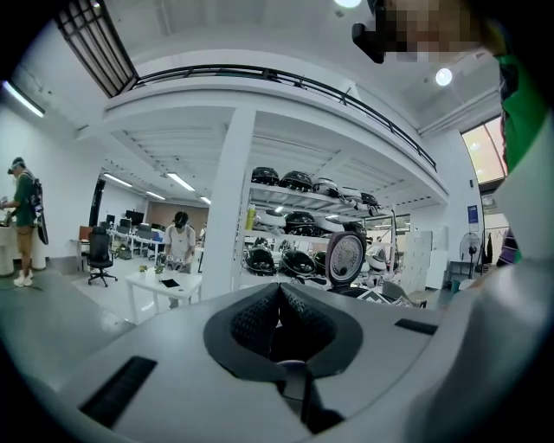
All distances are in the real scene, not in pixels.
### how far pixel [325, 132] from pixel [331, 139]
Roughly 0.17 metres.

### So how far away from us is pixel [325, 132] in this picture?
1.32 metres from the camera.

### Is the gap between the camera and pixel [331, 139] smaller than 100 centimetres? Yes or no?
no

